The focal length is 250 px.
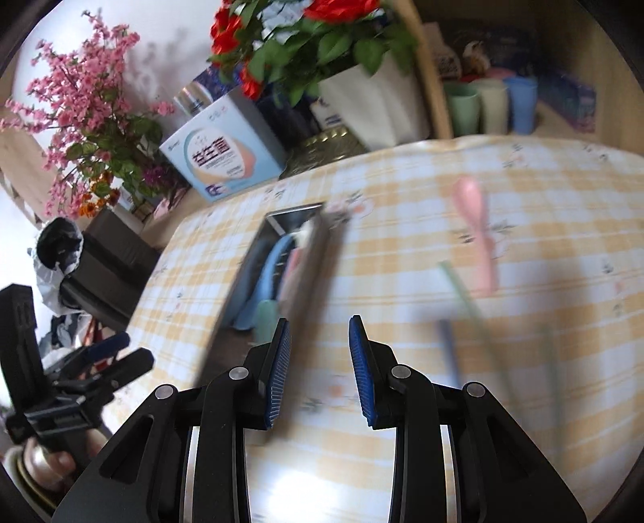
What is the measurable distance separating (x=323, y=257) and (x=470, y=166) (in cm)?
24.1

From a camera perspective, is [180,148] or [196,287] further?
[180,148]

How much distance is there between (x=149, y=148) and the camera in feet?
2.627

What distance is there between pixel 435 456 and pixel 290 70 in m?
0.395

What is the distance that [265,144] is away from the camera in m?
0.493

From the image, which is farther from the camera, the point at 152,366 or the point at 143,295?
the point at 143,295

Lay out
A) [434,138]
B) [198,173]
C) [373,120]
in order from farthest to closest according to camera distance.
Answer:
[198,173] → [434,138] → [373,120]

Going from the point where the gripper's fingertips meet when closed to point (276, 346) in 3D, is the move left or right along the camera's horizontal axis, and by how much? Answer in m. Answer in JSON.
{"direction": "left", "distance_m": 0.018}

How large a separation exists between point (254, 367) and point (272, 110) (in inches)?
24.22

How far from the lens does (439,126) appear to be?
296mm

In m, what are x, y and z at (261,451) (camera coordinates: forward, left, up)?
(0.189, 0.055, -0.180)

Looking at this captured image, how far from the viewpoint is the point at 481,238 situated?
0.720 feet

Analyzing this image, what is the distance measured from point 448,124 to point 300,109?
39.5 cm

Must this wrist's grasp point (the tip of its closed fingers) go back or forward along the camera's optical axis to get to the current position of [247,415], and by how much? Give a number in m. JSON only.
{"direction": "back", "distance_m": 0.065}

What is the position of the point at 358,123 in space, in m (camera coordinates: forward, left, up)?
(0.349, -0.065, 0.231)

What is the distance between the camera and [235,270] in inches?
14.49

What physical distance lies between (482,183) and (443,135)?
0.107m

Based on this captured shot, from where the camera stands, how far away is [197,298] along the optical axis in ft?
1.222

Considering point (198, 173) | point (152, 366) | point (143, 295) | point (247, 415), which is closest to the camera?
point (247, 415)

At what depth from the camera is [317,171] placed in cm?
42.9

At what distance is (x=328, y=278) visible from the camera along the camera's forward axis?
0.280m

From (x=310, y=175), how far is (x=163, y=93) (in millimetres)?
760

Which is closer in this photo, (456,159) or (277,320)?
(277,320)

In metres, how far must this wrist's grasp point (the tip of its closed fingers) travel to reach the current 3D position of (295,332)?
0.121

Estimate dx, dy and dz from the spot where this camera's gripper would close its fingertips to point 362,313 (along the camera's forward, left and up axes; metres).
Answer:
(0.107, -0.042, -0.009)

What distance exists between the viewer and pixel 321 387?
0.209 metres

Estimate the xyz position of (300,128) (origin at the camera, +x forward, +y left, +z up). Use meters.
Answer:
(0.575, 0.043, 0.359)
